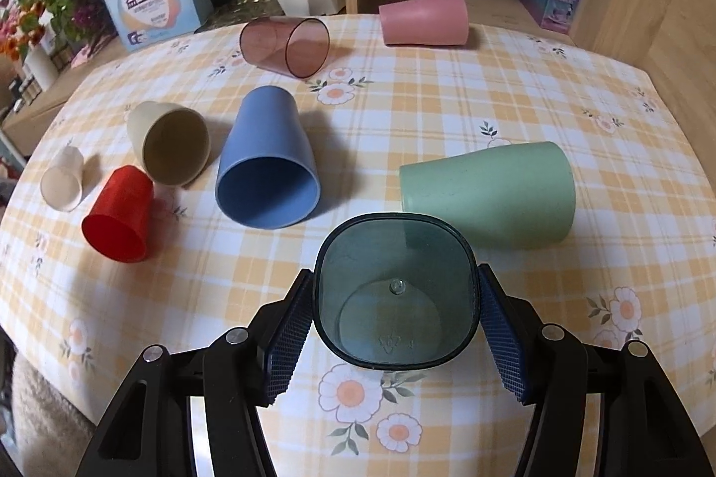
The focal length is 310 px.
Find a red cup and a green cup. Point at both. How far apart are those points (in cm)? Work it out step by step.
Red cup: at (131, 187), depth ≈ 18.5 cm
Green cup: at (506, 196), depth ≈ 16.5 cm
Offset in the image plane ≈ 28.0 cm
Depth offset = 18.5 − 16.5 = 2.0 cm
Total distance = √(offset in the image plane² + depth offset²) = √(28.0² + 2.0²) = 28.1 cm
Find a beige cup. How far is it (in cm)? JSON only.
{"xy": [169, 135], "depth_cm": 23.5}
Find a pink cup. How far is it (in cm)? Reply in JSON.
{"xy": [432, 19], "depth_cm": 31.9}
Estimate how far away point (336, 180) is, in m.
0.242
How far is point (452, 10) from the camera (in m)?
0.309
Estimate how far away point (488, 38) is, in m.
0.387
